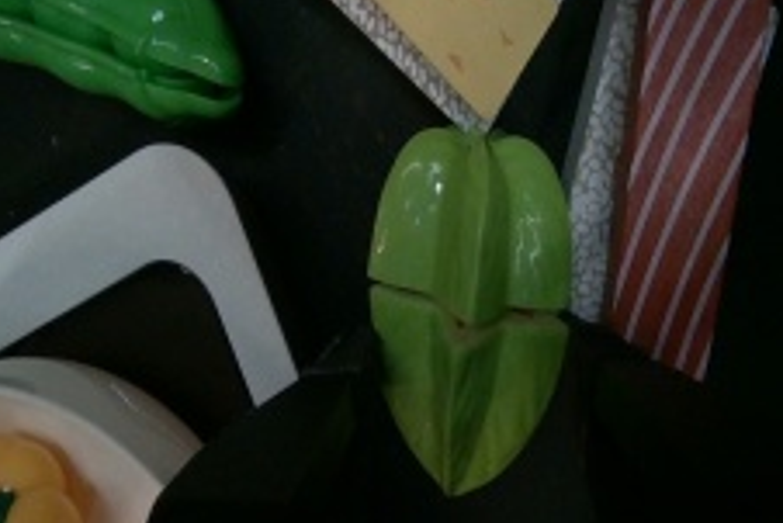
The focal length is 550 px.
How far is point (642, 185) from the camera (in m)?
0.12
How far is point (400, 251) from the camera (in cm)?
12.7
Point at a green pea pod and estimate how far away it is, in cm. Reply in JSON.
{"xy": [81, 5], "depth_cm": 13.4}
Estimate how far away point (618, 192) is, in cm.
13.1
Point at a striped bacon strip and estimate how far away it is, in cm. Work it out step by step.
Location: (708, 12)
Edges: (626, 149), (739, 164)
Apparent size = √((739 − 626)² + (164 − 149)²) = 114 px
True size ≈ 2.5 cm
Depth = focal length × true size / apparent size = 550 × 2.5 / 114 = 12.1 cm
